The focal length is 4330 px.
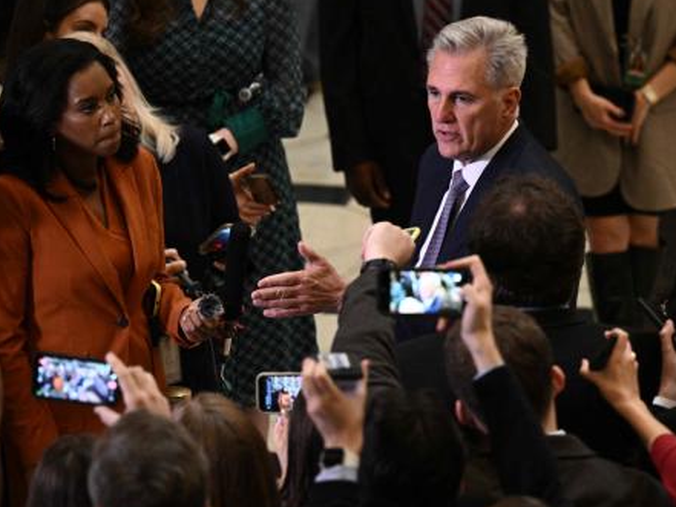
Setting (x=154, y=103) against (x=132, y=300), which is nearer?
(x=132, y=300)

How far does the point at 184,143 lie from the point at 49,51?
1.05 metres

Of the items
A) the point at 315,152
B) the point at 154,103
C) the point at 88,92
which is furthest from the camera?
the point at 315,152

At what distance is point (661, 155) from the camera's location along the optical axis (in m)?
13.7

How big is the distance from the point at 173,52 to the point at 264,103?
376 millimetres

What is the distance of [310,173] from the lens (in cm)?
1725

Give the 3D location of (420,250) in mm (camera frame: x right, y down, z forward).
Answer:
(206, -8, 10766)

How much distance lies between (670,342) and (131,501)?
2239 mm

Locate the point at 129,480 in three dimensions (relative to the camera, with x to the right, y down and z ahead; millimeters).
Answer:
(-331, 360, 6883)

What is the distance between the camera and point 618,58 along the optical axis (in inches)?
532

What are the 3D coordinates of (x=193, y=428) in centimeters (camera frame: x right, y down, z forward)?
(-26, 31, 774)

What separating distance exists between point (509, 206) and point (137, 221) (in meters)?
1.50

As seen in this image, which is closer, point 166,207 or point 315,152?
point 166,207

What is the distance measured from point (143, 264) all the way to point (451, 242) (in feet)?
2.71

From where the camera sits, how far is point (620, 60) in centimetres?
1352

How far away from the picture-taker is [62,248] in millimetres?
9777

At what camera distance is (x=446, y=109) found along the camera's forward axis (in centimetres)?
1054

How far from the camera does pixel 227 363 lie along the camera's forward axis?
12734 millimetres

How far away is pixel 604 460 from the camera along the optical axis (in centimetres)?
793

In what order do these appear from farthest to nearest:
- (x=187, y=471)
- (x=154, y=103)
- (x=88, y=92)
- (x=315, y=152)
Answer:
(x=315, y=152) → (x=154, y=103) → (x=88, y=92) → (x=187, y=471)

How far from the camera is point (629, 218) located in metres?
13.9

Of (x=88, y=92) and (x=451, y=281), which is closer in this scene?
(x=451, y=281)

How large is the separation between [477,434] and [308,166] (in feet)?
30.8
